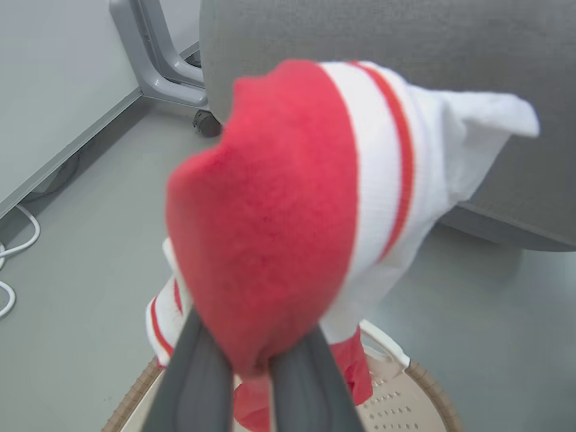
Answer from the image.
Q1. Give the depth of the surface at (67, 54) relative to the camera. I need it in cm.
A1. 41.3cm.

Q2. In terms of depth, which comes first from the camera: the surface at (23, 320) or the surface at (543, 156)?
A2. The surface at (543, 156).

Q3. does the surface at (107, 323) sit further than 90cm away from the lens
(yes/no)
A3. No.

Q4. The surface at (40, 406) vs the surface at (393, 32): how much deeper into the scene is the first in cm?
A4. 7.1cm.

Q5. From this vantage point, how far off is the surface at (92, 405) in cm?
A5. 33.4cm.

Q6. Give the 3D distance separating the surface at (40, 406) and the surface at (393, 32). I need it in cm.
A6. 57.1cm.

